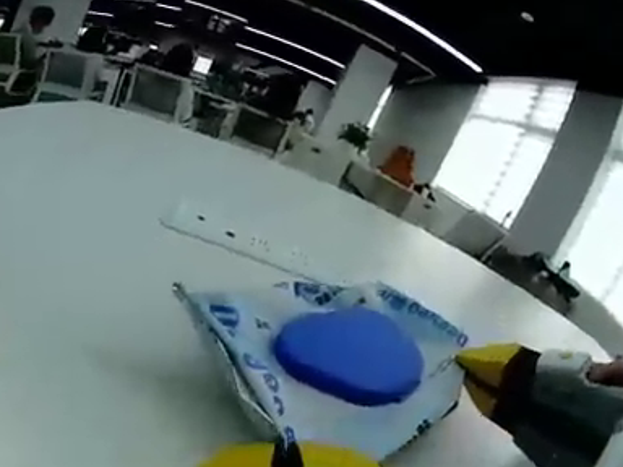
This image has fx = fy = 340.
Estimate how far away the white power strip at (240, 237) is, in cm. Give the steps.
Real size ≈ 15.6 cm
Endpoints: (170, 212), (312, 264)
Size in pixels = sqrt((312 - 170)^2 + (264 - 212)^2) = 151 px
Depth = focal length * real size / size in pixels = 340 * 15.6 / 151 = 35.1 cm
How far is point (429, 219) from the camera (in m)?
3.284
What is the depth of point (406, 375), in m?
0.173
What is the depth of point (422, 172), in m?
4.527
